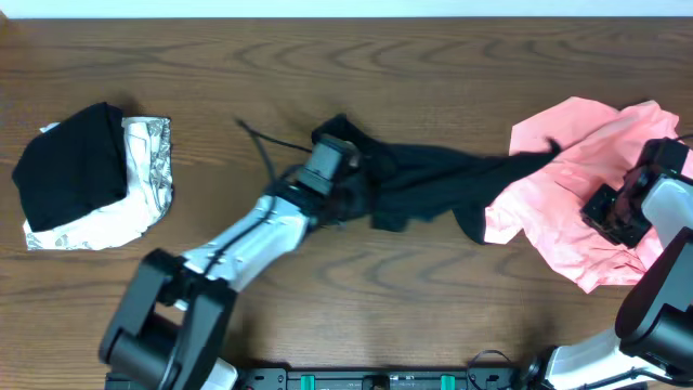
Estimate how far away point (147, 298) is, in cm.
44.9
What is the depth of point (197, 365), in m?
0.44
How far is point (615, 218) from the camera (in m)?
0.77
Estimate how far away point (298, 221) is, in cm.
59.4
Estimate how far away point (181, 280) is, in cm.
47.6
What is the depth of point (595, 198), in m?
0.83
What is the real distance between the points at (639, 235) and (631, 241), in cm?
1.5
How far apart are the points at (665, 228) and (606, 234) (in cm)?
26.2
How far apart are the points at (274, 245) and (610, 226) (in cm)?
56.8
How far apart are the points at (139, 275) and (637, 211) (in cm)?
66.7
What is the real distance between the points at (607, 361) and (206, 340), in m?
0.43
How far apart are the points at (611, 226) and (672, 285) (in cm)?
36.4
